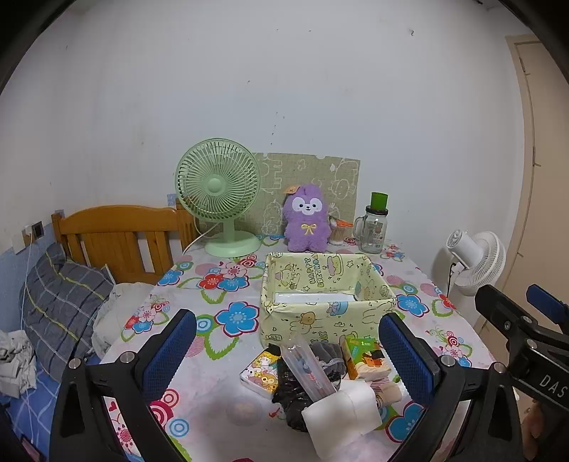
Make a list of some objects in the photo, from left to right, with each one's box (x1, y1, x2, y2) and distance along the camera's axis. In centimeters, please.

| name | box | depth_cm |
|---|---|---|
| wooden headboard | [52, 201, 197, 284] | 71.3 |
| green fan | [175, 139, 261, 258] | 46.8 |
| cartoon tissue pack | [259, 253, 403, 346] | 42.3 |
| black plastic bag | [272, 342, 346, 432] | 21.4 |
| clear plastic tube | [281, 334, 336, 402] | 21.9 |
| purple plush toy | [283, 184, 331, 252] | 63.7 |
| white tissue roll | [302, 380, 382, 459] | 17.8 |

